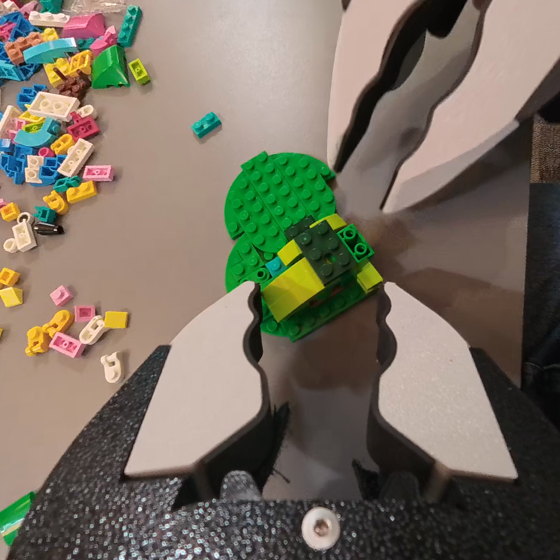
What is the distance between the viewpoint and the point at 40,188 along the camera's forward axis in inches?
8.43

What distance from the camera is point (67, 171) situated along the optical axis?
8.27 inches

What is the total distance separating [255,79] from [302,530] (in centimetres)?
22.8

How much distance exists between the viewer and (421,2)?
109 mm

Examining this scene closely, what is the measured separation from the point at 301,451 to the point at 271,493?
0.070ft

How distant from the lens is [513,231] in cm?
14.2

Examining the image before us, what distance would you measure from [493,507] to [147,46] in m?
0.30

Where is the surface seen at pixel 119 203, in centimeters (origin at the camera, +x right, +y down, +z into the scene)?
(-8.8, -4.1, 19.9)

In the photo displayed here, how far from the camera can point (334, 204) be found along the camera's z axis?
0.16 meters

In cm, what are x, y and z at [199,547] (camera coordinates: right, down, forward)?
(-1.2, 4.0, 4.5)

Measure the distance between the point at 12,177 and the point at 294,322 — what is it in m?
0.20

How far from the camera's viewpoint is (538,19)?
9.0cm

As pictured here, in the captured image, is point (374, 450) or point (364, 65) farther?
point (364, 65)

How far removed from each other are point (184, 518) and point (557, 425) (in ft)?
0.86

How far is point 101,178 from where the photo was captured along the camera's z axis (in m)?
0.20

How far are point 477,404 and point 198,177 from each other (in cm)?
17.7

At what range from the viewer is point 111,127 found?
22.0 centimetres

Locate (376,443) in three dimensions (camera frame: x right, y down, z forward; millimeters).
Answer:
(23, 38, 68)

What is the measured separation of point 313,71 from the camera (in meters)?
0.20
